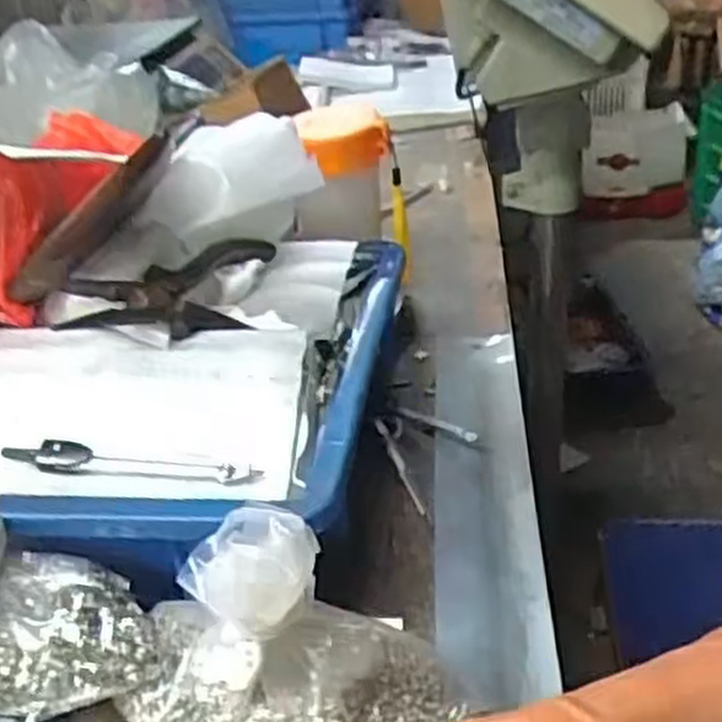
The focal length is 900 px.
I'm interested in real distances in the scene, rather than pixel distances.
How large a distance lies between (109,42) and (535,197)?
109.3 centimetres

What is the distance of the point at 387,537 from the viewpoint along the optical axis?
461mm

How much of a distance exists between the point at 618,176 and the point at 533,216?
177.4 cm

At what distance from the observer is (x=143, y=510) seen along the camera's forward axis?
380mm

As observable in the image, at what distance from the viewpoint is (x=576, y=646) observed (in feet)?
3.71

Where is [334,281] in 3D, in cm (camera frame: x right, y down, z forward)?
(-1.5, -4.6, 52.8)

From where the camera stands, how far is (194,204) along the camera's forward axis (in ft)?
1.64

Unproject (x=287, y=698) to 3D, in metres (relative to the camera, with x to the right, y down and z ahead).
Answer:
(-0.028, 0.129, 0.341)

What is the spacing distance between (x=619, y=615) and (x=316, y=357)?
2.625 feet

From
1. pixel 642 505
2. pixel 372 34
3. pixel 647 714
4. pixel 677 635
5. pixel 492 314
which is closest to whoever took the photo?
pixel 647 714

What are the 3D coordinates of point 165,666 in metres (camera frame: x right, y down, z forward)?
(-0.080, 0.124, 0.363)

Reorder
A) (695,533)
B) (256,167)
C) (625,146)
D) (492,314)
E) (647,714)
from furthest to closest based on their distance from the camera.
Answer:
(625,146), (695,533), (492,314), (256,167), (647,714)

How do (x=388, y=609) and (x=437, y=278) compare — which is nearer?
(x=388, y=609)

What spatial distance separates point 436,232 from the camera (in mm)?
809

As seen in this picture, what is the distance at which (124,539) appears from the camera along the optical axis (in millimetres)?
384

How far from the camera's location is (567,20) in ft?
2.05

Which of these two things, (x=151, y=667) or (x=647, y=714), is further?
(x=151, y=667)

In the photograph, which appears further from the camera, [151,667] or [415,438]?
[415,438]

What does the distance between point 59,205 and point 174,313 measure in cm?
9.5

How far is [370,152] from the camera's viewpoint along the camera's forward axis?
2.153 ft

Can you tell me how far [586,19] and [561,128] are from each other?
0.13 m

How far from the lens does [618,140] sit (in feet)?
7.88

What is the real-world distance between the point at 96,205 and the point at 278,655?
9.60 inches
